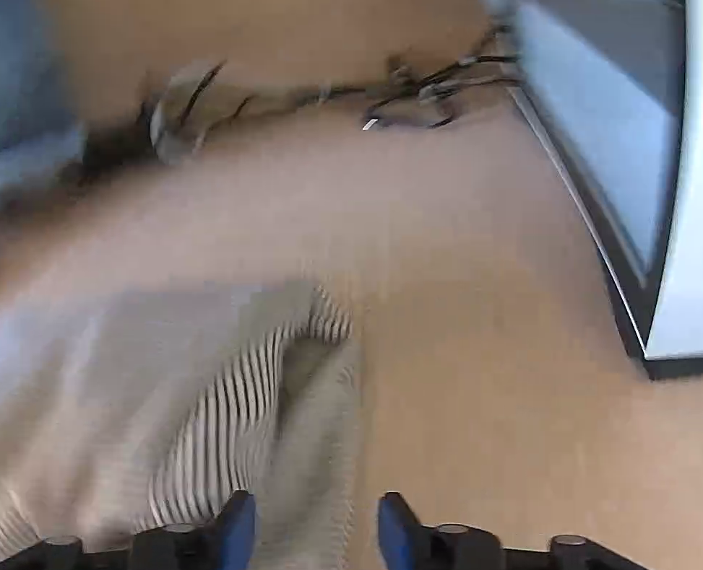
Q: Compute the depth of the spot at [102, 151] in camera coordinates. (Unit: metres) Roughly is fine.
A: Roughly 0.55 metres.
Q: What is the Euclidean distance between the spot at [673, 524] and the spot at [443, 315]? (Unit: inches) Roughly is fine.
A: approx 6 inches
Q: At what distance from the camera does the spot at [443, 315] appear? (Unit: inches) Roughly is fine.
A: Somewhere near 11 inches.
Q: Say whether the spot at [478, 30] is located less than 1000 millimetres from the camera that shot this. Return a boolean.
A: true
